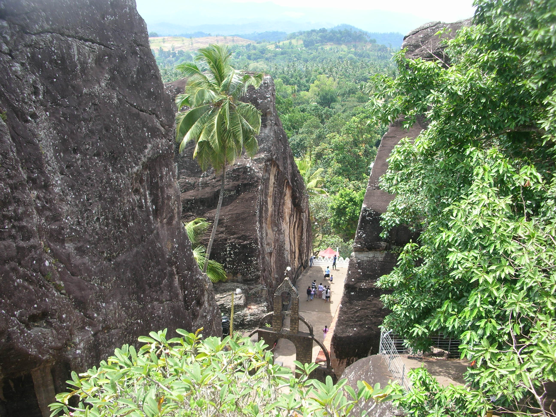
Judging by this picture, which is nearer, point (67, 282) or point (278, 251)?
point (67, 282)

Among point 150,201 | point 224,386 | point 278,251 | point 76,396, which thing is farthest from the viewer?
point 278,251

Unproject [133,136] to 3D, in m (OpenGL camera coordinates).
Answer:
(-3.01, 1.50, -8.72)

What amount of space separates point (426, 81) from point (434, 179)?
197 centimetres

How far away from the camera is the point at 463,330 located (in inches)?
246

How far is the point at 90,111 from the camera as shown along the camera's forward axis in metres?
7.68

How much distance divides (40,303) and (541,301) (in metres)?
7.06

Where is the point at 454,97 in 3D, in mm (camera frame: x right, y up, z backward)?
(2950, 1858, -7008)

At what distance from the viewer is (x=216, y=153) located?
1461 centimetres

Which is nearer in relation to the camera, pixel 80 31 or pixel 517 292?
pixel 517 292

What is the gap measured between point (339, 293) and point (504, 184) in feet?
58.2

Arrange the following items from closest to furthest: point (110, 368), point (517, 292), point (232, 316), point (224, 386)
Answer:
point (224, 386), point (110, 368), point (517, 292), point (232, 316)

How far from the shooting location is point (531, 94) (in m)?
6.27

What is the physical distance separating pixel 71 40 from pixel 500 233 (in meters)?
7.59

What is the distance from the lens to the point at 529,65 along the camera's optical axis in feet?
19.9

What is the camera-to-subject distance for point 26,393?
21.8 feet

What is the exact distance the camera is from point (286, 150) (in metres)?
22.1

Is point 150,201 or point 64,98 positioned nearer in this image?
point 64,98

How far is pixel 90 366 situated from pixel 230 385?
4214 millimetres

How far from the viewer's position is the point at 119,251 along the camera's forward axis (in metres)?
8.20

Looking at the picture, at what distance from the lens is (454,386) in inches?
243

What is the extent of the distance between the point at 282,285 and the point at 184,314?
4109mm

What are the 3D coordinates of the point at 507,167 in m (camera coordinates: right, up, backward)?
(3.28, 0.58, -6.01)
